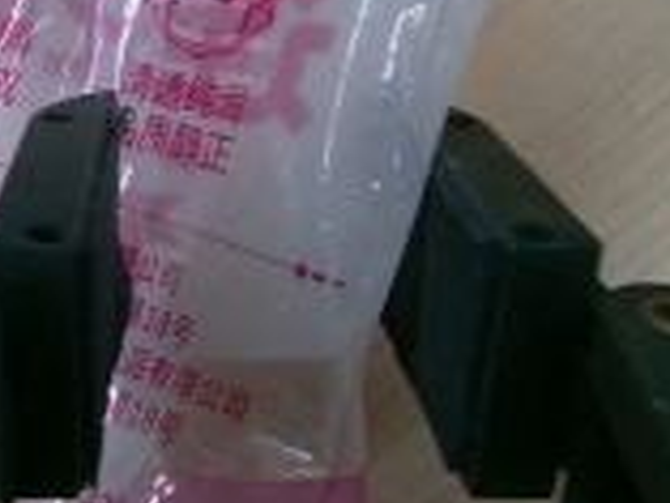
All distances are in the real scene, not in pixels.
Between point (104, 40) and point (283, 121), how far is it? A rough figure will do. My estimate is 0.02 m.
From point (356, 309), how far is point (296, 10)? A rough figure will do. 0.03 m or so.
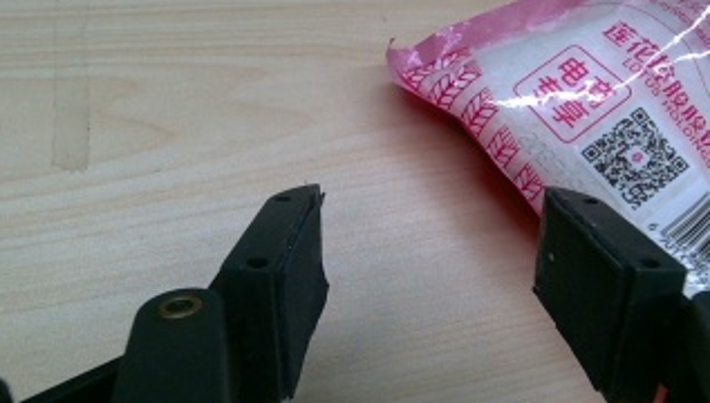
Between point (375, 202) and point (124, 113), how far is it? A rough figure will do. My estimate is 0.08 m.
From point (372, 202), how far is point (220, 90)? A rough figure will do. 0.06 m or so.
